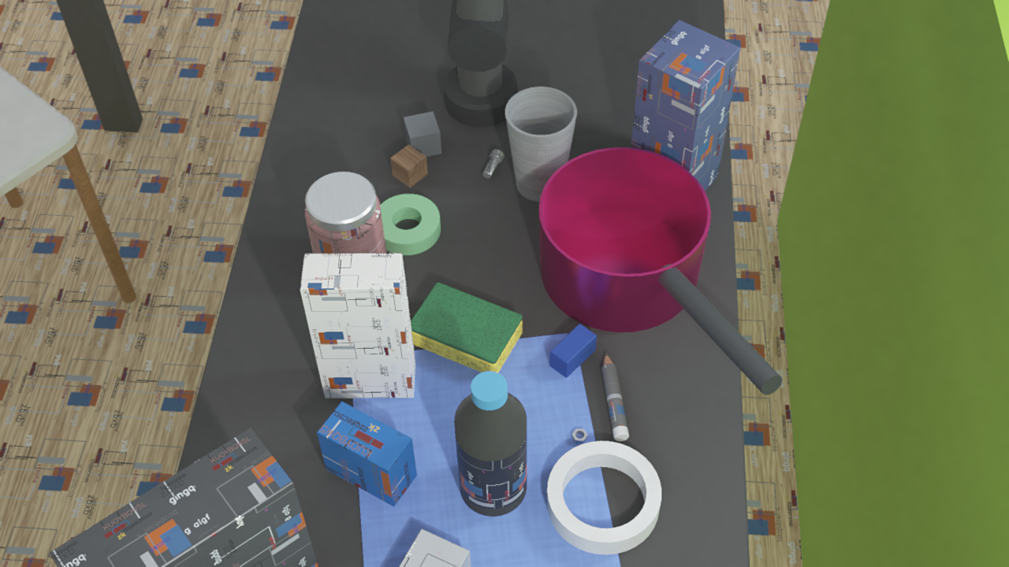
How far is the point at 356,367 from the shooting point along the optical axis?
3.901 feet

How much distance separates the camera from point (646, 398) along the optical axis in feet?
4.036

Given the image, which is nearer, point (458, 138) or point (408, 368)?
point (408, 368)

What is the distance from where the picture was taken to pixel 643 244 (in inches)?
52.92

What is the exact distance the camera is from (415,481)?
117.4 cm

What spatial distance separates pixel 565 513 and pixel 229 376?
368mm

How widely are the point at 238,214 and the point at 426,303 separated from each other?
4.776 ft

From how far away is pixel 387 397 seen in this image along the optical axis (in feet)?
4.035

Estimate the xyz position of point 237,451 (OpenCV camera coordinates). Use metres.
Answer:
(-0.199, 0.126, 0.944)

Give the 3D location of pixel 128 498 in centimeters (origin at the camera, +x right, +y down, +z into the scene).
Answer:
(-66.1, 37.8, 222.6)

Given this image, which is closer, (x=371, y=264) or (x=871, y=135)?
(x=371, y=264)

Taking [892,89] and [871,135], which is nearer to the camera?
[892,89]

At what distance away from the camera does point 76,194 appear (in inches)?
105.14

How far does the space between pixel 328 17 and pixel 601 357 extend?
60.8 cm

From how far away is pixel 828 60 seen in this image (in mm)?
2130

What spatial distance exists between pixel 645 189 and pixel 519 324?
0.699 ft

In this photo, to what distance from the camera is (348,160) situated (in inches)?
56.34
